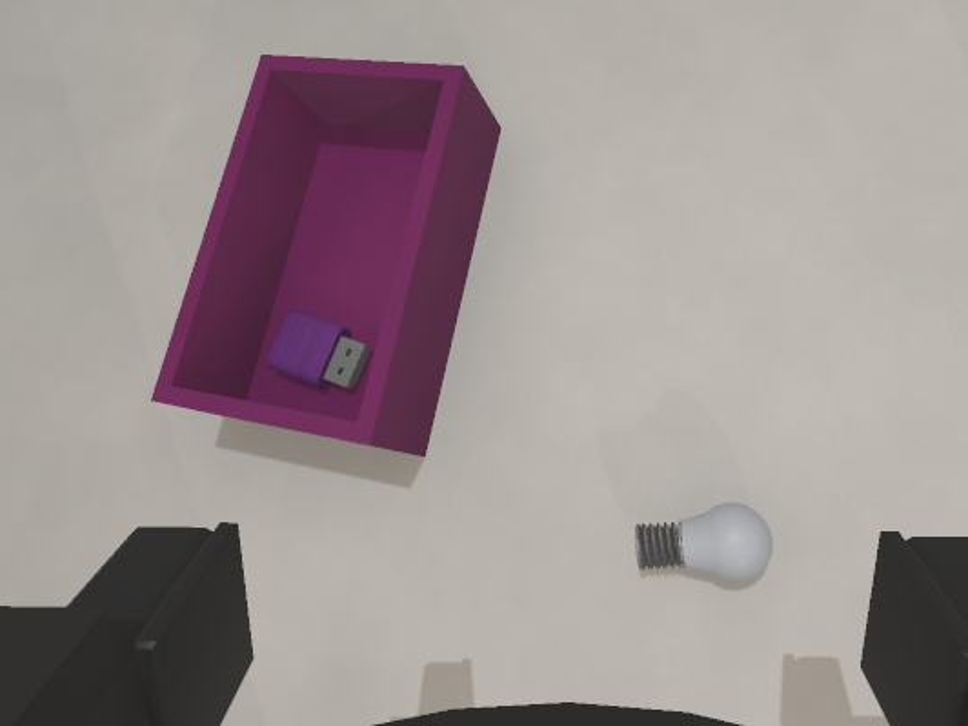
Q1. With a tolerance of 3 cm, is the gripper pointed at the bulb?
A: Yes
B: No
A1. B

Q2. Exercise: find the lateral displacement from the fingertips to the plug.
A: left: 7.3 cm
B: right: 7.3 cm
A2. A

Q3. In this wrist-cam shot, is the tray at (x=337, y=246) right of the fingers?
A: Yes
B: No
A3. B

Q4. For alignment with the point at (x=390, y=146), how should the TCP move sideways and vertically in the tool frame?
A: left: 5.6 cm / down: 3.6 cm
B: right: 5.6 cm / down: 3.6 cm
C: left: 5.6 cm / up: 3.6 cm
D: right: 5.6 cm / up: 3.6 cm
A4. C

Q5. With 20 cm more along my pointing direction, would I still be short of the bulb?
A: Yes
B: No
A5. B

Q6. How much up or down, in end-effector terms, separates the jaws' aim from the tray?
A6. Up: 0.5 cm

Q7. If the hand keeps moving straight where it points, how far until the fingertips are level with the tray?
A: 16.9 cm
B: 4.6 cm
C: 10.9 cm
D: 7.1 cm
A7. A

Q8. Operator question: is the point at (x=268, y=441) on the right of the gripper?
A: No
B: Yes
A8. A

